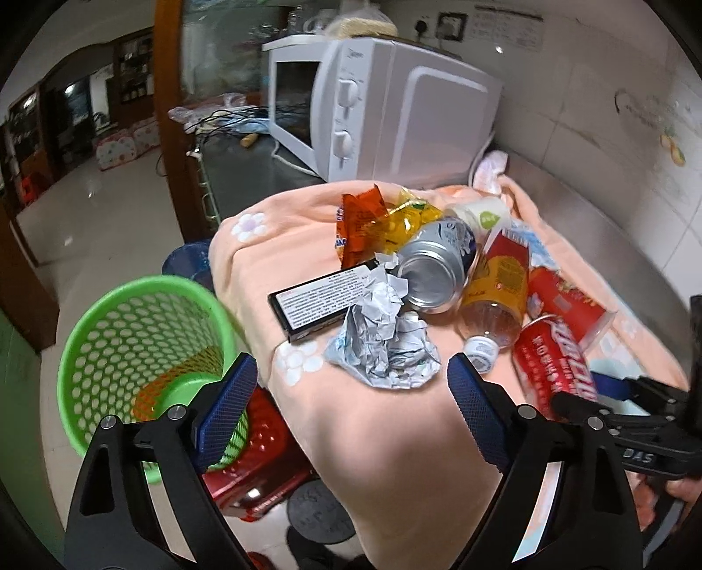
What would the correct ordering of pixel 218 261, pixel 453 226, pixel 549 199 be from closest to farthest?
pixel 453 226
pixel 218 261
pixel 549 199

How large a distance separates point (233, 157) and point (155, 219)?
1.576 meters

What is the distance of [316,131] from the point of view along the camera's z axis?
354 mm

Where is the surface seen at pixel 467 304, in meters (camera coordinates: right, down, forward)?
(0.099, 0.019, 0.222)

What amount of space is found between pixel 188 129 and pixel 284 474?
999mm

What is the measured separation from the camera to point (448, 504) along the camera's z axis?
0.140 m

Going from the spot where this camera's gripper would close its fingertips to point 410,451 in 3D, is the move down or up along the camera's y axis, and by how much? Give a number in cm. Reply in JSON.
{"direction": "down", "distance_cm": 9.1}

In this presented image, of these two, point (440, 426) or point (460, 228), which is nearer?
point (440, 426)

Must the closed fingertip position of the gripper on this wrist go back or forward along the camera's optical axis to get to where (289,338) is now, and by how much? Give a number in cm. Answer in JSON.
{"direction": "forward", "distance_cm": 8.5}

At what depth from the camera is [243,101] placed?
722 millimetres

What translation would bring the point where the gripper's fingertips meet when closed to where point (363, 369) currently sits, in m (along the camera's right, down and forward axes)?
(0.007, 0.027, 0.058)

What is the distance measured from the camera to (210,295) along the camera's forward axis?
0.950ft

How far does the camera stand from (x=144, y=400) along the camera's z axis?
0.335m

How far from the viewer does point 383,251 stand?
0.912 ft

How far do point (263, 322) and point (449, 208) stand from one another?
0.861 ft

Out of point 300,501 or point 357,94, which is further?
point 300,501

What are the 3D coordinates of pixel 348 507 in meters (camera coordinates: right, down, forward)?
(-0.004, 0.179, 0.160)

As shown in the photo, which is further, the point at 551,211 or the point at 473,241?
the point at 551,211

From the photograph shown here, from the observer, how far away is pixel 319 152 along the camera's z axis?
386 mm

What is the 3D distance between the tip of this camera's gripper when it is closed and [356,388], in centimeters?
8.8

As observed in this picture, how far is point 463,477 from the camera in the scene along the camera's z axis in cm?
15.5

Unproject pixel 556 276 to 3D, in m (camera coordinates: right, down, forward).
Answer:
(0.233, -0.009, 0.248)

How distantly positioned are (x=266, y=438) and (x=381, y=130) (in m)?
0.512

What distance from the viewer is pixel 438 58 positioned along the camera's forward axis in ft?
0.836

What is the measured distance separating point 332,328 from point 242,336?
4.90 inches

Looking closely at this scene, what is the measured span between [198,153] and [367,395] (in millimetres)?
751

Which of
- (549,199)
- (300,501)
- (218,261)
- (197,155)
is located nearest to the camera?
(218,261)
